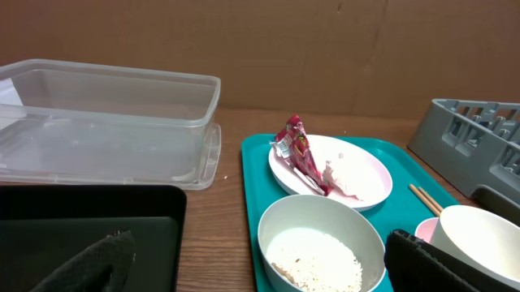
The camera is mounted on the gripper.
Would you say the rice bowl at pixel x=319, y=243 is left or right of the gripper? right
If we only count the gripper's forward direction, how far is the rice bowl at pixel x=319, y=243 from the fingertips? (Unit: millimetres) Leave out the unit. 140
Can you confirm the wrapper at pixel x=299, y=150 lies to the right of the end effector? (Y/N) Y
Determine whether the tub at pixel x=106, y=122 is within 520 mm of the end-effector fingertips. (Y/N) Y
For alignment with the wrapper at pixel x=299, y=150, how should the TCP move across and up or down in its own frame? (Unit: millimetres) right 57, down 106
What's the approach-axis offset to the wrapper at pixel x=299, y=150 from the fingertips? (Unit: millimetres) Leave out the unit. 281
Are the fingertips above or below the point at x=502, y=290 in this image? above
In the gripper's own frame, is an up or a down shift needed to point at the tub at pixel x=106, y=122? down
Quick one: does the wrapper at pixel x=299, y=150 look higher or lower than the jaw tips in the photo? higher
